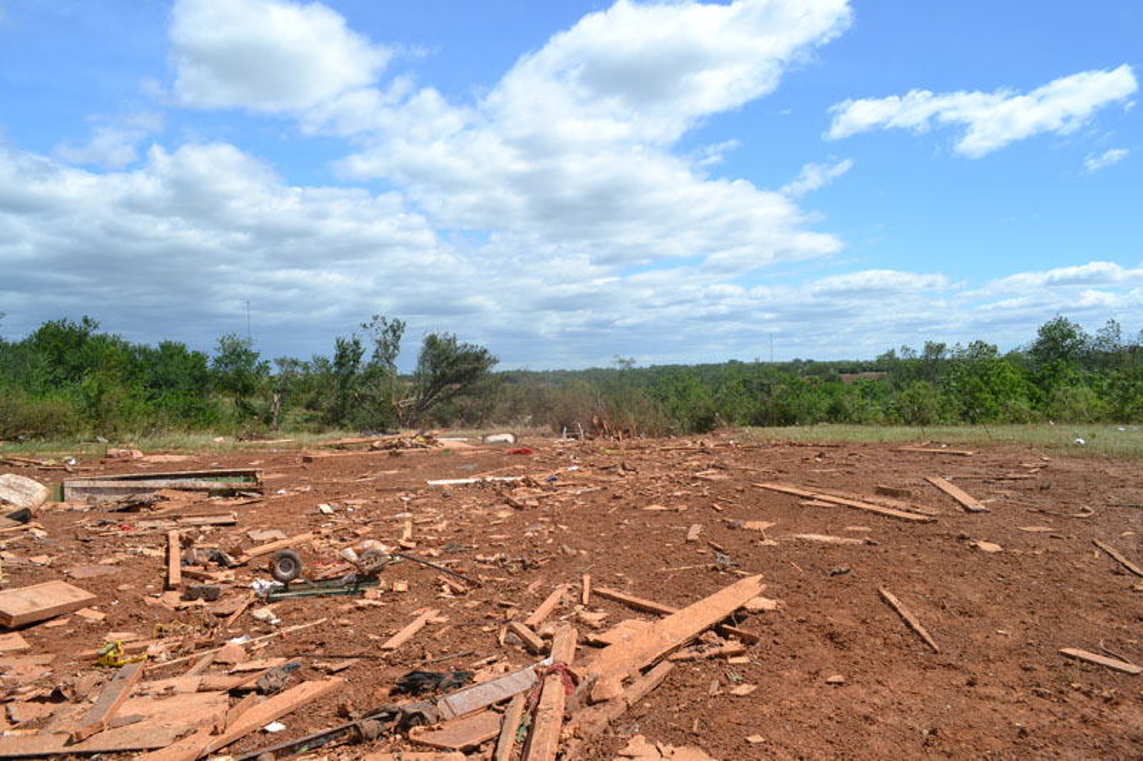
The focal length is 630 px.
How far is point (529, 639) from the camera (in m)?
4.443
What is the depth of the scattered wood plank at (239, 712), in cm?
349.0
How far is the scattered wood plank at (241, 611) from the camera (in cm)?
524.0
